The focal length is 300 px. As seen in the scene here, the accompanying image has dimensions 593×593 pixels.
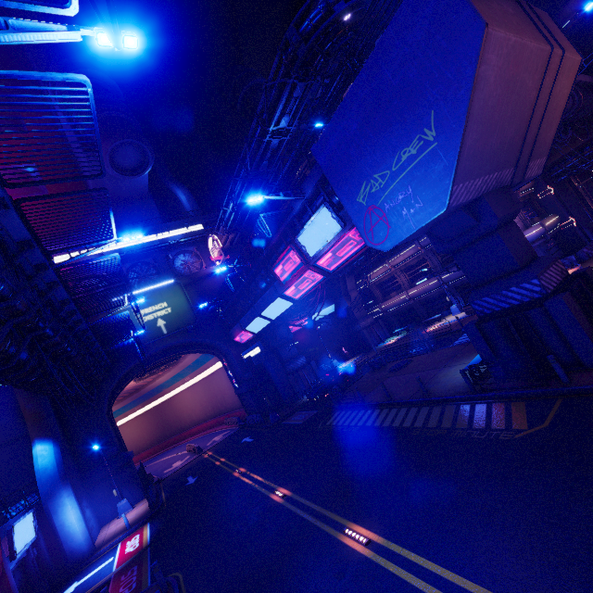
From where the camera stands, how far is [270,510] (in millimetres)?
13211

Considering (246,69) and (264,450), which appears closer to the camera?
(264,450)

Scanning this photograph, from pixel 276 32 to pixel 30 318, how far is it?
8149cm

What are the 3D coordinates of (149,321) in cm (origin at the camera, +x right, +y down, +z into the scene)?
(-1543, 268, 3116)

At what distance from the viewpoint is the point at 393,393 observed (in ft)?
61.7

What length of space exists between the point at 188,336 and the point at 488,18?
32.5m

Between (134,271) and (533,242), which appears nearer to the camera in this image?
(533,242)

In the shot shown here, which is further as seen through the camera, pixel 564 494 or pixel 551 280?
pixel 551 280

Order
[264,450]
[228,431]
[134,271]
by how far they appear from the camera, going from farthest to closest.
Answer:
[228,431] > [134,271] > [264,450]

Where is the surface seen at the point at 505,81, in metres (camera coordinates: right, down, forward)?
(6.89, -7.10, 9.77)

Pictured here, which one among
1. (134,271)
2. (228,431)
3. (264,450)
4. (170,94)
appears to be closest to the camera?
(264,450)

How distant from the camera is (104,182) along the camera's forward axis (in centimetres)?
4006

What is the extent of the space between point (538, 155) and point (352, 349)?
3217cm

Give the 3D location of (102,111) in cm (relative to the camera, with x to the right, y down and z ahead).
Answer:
(-2158, -2055, 3297)

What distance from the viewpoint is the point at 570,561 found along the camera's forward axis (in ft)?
18.3

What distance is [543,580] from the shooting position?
5500 millimetres

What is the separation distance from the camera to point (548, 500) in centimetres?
693

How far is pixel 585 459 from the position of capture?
294 inches

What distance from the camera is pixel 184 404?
2004 inches

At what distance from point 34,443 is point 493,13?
33.8 m

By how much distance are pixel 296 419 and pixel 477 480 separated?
62.3 feet

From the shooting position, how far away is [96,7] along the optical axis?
445 centimetres

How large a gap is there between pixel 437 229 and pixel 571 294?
5431 millimetres
